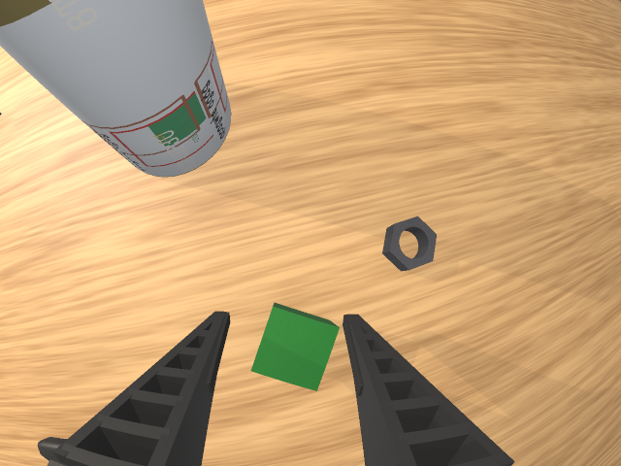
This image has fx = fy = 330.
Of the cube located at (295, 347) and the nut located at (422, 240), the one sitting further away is the nut.
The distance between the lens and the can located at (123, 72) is 0.06m.
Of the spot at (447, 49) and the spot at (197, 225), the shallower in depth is the spot at (197, 225).
